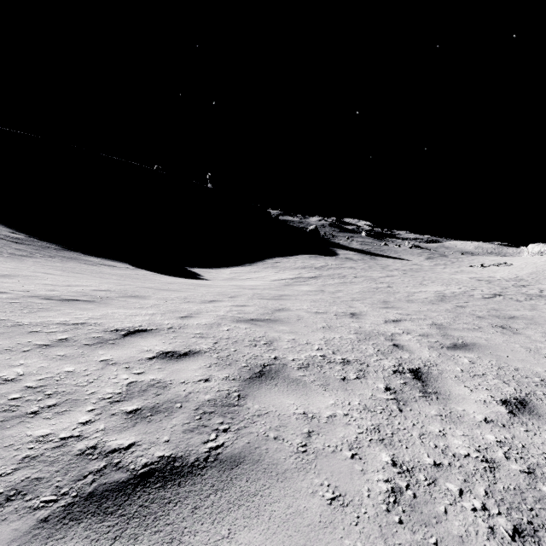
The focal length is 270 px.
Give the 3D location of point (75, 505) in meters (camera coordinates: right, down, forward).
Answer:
(-1.02, 1.20, 1.41)

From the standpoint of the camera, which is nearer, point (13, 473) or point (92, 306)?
point (13, 473)

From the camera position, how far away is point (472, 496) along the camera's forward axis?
180cm

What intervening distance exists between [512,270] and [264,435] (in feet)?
144

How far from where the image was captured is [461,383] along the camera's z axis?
367 centimetres

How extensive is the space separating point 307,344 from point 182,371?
2208mm

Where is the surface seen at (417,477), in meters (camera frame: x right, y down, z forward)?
(1.01, 1.42, 1.90)

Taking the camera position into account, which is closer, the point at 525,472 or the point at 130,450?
the point at 130,450

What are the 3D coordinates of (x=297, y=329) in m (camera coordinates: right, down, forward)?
(0.48, 1.13, 5.41)

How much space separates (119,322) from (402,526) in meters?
4.54

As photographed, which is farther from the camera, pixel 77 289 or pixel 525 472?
pixel 77 289

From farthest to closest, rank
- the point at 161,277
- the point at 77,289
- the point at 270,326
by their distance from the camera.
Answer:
1. the point at 161,277
2. the point at 77,289
3. the point at 270,326

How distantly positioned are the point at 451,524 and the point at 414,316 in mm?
7517

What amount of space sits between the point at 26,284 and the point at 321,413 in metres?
8.50

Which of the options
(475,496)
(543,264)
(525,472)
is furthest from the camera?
(543,264)

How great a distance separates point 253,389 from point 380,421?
124 centimetres

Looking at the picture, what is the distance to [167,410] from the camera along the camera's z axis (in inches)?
90.6

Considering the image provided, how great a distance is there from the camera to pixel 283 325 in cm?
562

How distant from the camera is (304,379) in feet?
10.6

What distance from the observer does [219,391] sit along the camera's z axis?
8.93 feet

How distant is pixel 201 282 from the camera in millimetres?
17047

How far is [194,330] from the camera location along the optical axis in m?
4.56

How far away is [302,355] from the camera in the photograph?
4.02 meters
